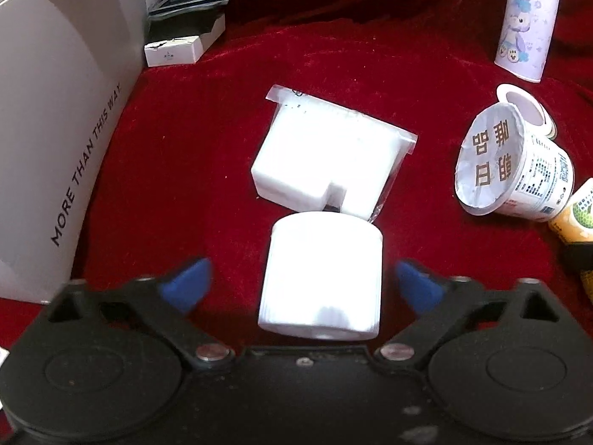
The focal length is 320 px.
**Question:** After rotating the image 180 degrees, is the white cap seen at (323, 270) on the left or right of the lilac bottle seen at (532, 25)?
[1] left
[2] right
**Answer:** 2

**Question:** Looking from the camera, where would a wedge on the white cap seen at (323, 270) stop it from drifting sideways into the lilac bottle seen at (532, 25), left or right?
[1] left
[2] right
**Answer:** 2

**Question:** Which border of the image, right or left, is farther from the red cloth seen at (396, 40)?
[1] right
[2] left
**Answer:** 2

